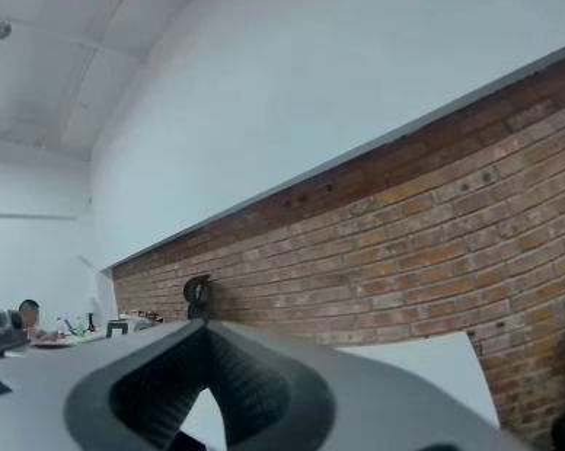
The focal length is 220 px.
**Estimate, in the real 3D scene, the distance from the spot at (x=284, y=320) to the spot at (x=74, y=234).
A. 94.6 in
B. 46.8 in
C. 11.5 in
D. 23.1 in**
A

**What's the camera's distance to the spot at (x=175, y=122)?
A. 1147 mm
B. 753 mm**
A

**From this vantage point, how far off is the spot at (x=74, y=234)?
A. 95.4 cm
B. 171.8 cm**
B

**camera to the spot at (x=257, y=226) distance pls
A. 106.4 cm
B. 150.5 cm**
A

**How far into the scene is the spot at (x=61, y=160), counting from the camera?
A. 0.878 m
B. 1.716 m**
B

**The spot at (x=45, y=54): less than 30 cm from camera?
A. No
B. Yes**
A

